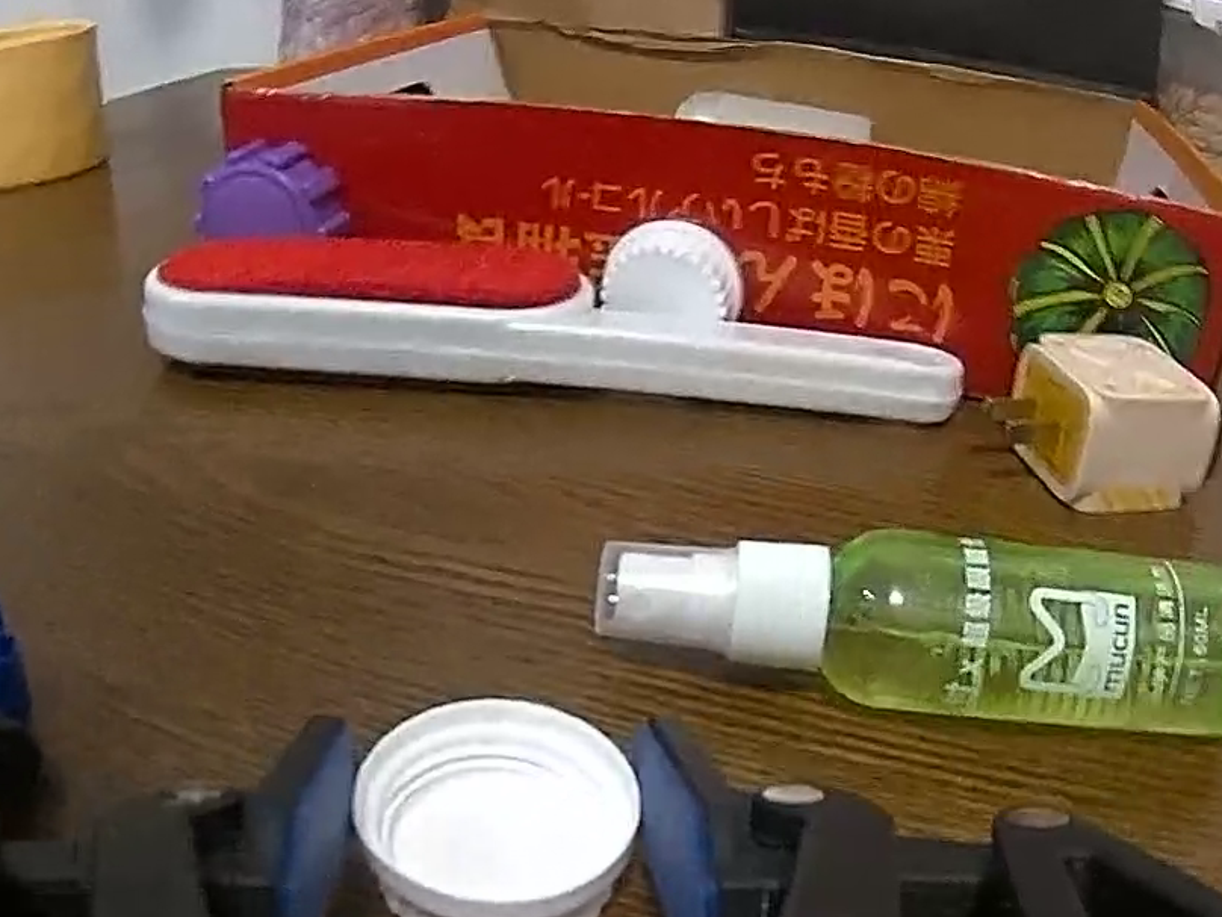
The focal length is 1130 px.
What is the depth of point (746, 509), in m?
0.261
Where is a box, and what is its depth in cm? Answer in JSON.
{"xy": [1003, 208], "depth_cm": 28.2}
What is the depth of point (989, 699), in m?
0.181
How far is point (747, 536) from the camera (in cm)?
25.0
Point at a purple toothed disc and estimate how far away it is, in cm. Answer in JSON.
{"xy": [271, 188], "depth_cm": 34.8}
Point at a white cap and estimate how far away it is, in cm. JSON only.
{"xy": [759, 598], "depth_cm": 19.0}
